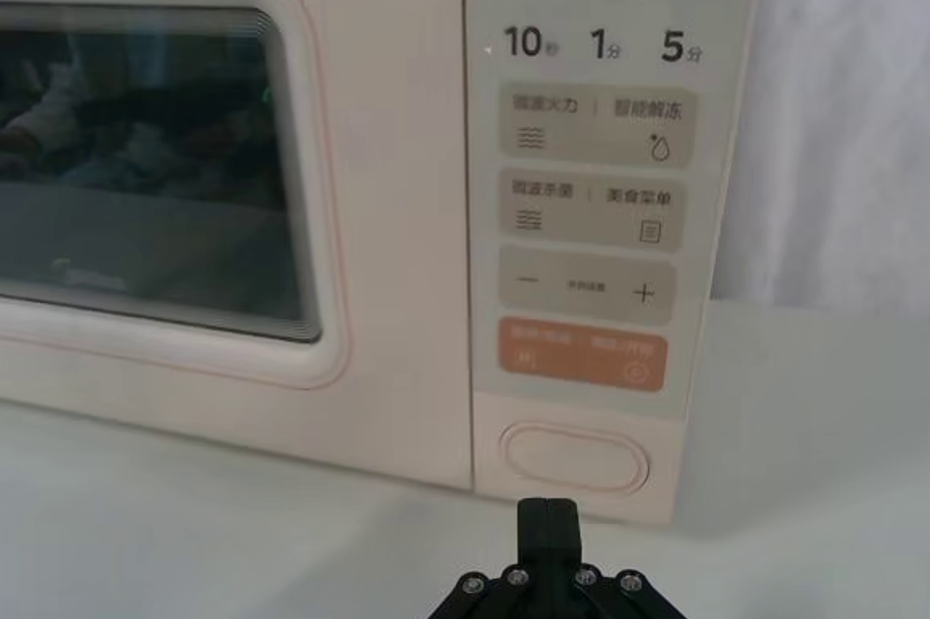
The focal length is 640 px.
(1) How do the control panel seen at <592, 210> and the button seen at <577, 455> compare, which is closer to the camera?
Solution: the control panel
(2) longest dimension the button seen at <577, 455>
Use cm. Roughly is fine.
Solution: about 6 cm
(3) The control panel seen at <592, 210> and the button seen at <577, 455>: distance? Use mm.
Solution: about 97 mm
